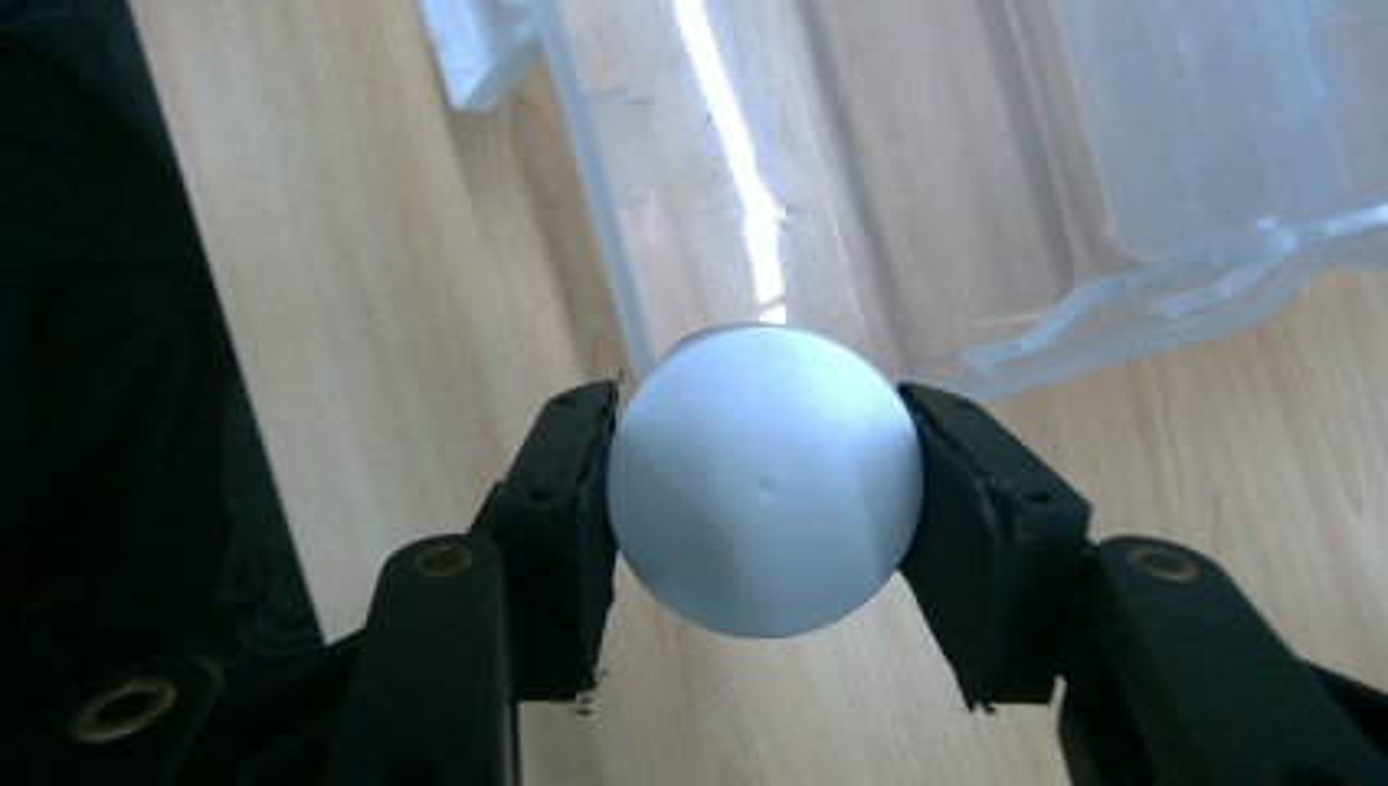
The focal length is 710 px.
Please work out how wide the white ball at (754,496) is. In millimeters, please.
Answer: 39mm
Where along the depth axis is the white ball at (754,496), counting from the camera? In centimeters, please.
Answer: 8.6cm
